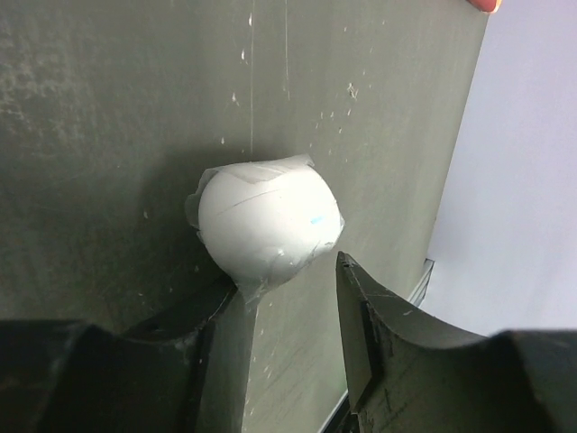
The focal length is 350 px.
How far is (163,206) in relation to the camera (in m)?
0.105

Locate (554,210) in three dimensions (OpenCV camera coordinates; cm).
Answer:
(35.6, -0.9, 47.6)

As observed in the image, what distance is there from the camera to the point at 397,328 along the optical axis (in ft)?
0.243

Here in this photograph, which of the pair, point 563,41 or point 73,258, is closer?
point 73,258

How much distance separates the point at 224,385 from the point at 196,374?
0.090ft

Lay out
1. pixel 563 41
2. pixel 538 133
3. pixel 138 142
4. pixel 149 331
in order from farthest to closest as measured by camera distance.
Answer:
pixel 538 133 → pixel 563 41 → pixel 138 142 → pixel 149 331

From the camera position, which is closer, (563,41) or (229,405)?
(229,405)

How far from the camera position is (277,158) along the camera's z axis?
0.473 feet

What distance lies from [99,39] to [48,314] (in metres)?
0.066

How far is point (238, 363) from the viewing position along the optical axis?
110mm

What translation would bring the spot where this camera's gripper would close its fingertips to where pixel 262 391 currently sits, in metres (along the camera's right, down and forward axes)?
(-0.019, 0.083, 0.056)

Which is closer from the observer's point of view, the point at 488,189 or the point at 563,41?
the point at 563,41

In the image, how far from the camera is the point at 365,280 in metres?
0.114

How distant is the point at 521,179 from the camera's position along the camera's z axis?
0.484m

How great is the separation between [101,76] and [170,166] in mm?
30

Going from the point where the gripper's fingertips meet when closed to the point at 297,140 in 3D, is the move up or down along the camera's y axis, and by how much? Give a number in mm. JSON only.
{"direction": "up", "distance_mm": 52}

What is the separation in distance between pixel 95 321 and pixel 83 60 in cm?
6.8

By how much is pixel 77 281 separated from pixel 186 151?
4.6 centimetres

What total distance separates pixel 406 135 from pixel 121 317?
0.795ft

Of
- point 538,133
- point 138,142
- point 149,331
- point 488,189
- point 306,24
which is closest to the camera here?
point 149,331

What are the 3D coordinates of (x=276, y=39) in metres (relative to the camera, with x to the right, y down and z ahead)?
(-0.006, -0.062, 0.123)

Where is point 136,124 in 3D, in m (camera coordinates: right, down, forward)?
(-0.040, -0.024, 0.090)

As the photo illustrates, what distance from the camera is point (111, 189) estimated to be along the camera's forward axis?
0.090 meters

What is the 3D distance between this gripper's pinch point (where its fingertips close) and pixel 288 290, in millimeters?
47

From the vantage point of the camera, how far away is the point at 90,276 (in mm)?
92

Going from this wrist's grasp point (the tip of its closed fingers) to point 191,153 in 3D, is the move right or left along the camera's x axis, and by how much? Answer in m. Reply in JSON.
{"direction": "left", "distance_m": 0.032}

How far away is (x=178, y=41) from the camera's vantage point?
0.303 feet
